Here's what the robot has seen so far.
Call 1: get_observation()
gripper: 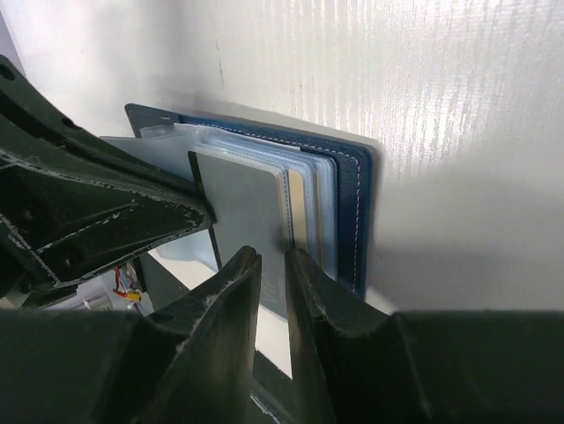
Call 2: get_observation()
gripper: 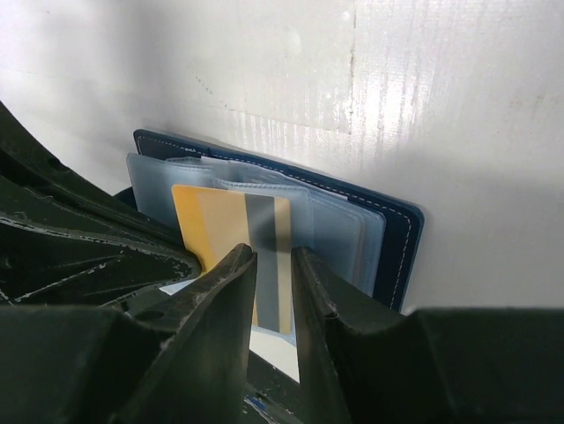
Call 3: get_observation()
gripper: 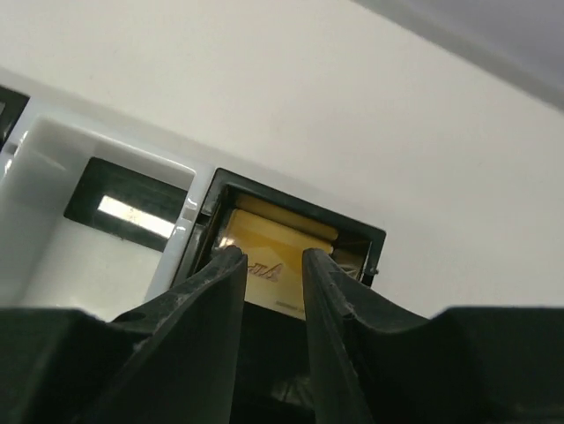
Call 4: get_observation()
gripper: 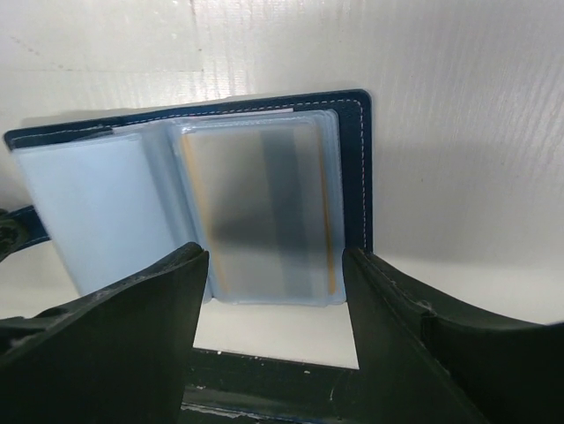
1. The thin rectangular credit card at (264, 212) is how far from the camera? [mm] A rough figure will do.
152 millimeters from the camera.
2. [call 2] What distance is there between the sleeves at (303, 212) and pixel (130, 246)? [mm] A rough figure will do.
roughly 80 millimeters
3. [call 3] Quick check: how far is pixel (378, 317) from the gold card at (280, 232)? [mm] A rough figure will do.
Around 216 millimeters.
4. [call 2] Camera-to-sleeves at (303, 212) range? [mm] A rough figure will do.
The depth is 140 millimeters.
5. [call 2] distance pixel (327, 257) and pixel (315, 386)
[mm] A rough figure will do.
About 76 millimeters.
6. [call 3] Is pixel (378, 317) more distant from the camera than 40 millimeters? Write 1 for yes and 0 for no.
1
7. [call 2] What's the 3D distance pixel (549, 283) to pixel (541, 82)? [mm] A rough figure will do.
Best guess: 60 millimeters.
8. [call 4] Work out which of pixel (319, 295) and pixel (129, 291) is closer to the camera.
Pixel (129, 291) is closer to the camera.
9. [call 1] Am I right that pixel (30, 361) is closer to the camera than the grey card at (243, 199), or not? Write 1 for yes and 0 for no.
1
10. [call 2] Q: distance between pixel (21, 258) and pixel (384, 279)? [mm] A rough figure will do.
I'd say 152 millimeters.
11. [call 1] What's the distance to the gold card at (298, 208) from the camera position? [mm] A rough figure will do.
I'd estimate 142 millimeters.
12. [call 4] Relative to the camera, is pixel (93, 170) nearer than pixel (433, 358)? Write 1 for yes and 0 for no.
0
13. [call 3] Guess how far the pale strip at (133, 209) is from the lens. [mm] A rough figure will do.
That's 274 millimeters.
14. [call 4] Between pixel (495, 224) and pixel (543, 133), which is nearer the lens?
Pretty sure it's pixel (543, 133).
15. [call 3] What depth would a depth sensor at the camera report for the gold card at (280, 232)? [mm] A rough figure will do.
The depth is 286 millimeters.
